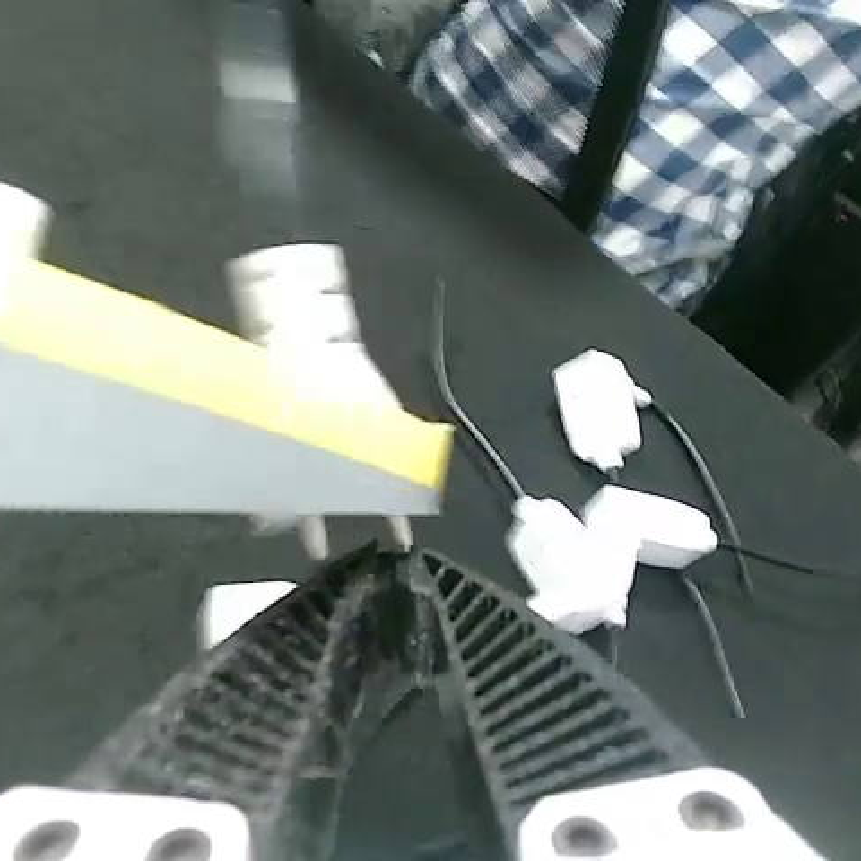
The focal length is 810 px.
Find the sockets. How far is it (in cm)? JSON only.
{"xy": [598, 400], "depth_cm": 36.8}
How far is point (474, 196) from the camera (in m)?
0.444
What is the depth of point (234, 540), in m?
0.291
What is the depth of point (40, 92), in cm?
38.4
